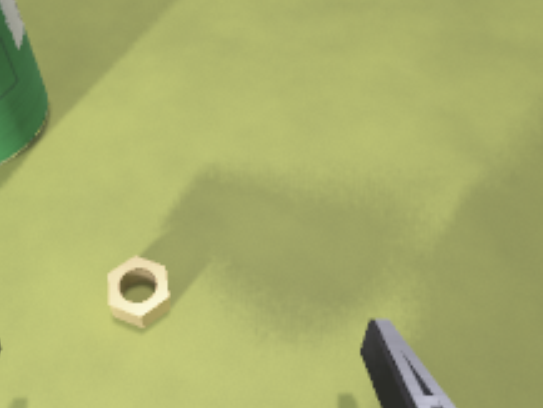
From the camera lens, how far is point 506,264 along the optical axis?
189 millimetres

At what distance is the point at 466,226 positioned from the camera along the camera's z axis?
0.645ft

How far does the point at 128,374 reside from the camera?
147 mm

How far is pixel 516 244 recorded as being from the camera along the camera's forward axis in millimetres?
194

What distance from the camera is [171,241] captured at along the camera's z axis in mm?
176

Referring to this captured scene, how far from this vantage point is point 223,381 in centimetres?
15.0

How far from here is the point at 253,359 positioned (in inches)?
6.12

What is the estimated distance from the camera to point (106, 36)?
0.241 metres

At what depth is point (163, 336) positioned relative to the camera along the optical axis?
15.5 centimetres
